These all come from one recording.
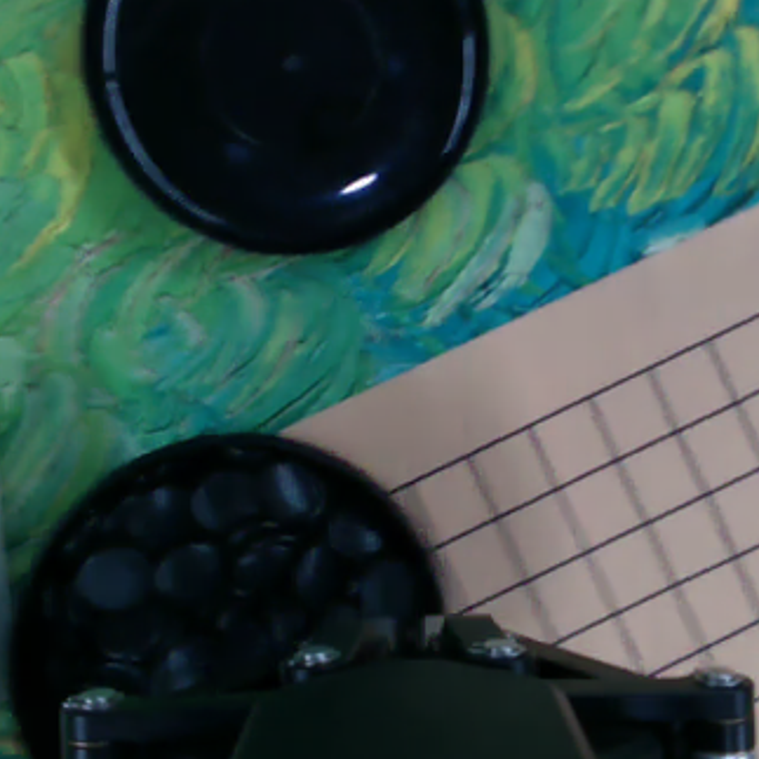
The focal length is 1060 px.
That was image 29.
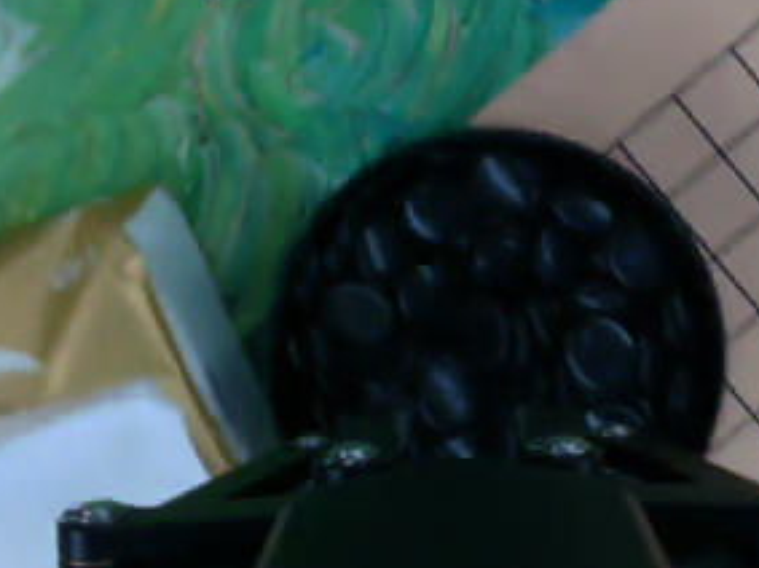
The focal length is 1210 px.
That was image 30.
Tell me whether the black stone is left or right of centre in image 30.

right

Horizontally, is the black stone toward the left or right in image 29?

left

